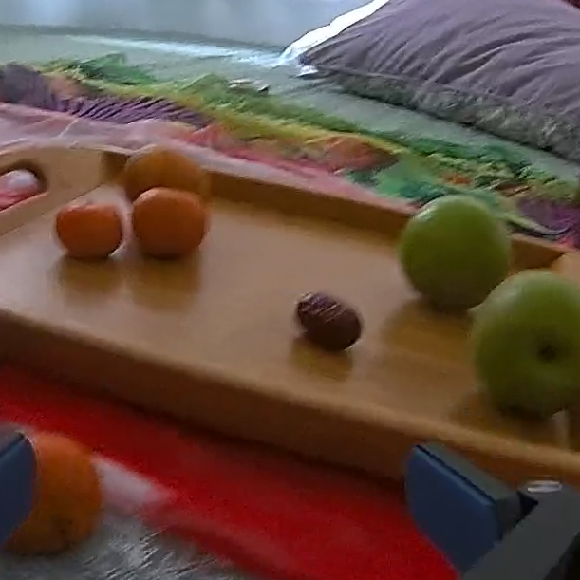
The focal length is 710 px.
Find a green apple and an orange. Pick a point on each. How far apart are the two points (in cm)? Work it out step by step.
Green apple: at (540, 335), depth ≈ 24.5 cm
Orange: at (171, 220), depth ≈ 35.5 cm
Gap across the image ≈ 15.3 cm
Depth gap = 35.5 − 24.5 = 11.0 cm
Total distance = √(gap across the image² + depth gap²) = √(15.3² + 11.0²) = 18.8 cm
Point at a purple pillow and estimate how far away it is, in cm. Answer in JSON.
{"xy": [514, 62], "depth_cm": 93.7}
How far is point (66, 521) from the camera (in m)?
0.176
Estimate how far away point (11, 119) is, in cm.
62.8
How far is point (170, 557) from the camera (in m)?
0.188
